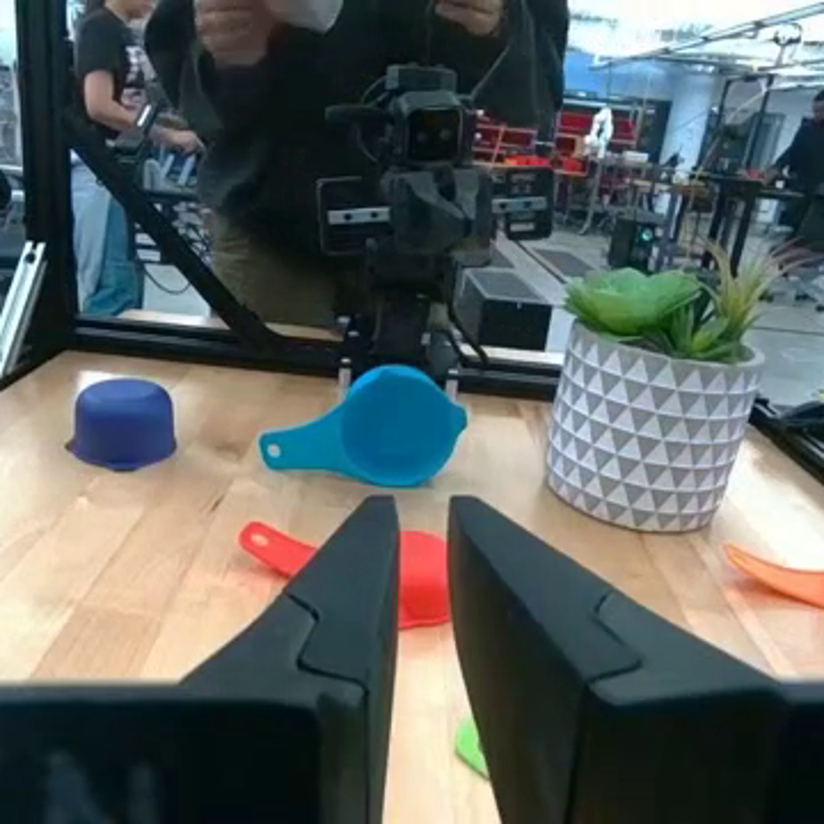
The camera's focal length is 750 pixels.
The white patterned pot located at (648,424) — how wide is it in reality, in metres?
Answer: 0.126 m.
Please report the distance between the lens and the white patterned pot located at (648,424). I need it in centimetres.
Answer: 48.8 cm.
